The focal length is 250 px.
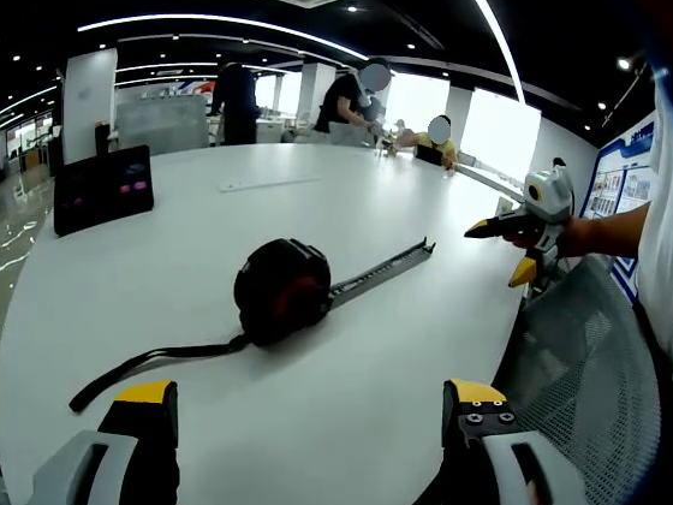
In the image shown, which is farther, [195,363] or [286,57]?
[286,57]

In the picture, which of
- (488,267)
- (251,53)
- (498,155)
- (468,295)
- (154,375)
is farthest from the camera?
(251,53)

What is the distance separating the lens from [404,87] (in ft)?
15.355

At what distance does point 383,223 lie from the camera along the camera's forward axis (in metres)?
0.529

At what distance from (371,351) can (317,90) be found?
6.451 meters

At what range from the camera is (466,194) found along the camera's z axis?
3.570 ft

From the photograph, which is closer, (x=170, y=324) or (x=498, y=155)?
(x=170, y=324)

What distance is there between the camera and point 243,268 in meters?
0.197

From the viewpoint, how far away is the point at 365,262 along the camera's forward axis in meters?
0.379

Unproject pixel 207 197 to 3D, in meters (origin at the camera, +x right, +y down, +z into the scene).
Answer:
(-0.277, -0.123, 0.494)

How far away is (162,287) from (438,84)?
228.50 inches

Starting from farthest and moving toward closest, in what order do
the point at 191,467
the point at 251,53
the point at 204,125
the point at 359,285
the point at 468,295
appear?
the point at 251,53 → the point at 204,125 → the point at 468,295 → the point at 359,285 → the point at 191,467

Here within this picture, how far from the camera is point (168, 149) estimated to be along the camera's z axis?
0.923 meters

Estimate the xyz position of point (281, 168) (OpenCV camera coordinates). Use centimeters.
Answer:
(-17.2, -27.1, 77.8)

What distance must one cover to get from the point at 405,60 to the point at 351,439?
580.7 centimetres

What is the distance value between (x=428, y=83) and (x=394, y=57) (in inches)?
35.34

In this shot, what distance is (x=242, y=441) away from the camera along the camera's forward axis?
0.136 metres

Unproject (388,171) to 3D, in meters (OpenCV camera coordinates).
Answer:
(0.235, -0.363, 1.085)

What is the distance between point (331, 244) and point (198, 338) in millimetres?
252

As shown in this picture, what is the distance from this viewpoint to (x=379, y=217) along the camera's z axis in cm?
55.6

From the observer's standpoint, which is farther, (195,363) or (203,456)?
(195,363)

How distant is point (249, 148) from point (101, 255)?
924mm

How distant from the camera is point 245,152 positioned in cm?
97.3
